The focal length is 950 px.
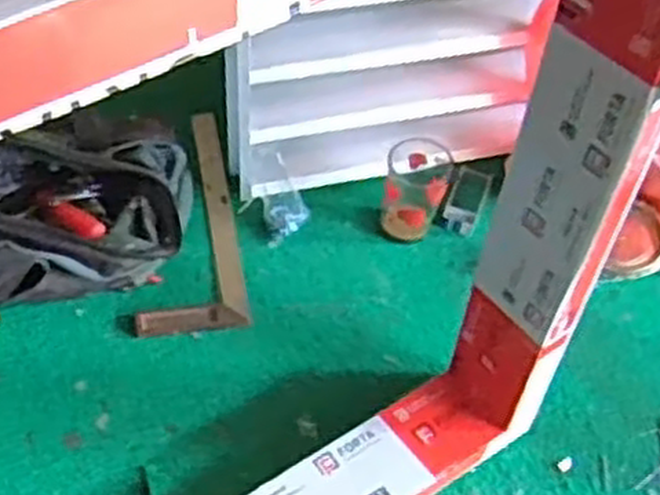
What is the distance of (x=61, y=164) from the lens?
91.0 centimetres

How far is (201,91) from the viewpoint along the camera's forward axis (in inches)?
39.65

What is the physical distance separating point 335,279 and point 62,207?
281mm

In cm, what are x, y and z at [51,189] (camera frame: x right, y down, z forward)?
(-27.5, -5.5, 92.1)

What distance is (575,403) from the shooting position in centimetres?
91.3

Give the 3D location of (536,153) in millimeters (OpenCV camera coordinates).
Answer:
(133, -59, 654)

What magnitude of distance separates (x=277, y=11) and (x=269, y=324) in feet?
2.05

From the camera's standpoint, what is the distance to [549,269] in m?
0.70

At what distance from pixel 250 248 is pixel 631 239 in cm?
40.2

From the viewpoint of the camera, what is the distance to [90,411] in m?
0.85

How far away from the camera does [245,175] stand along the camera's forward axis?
999mm

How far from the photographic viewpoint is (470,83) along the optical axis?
3.428 ft

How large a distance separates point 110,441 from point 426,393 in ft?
0.93

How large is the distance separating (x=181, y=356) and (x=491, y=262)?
1.052ft

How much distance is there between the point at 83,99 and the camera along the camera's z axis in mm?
299

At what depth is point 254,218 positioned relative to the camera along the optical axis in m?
1.00

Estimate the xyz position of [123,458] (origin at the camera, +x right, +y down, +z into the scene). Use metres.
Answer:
(-0.184, 0.188, 0.818)
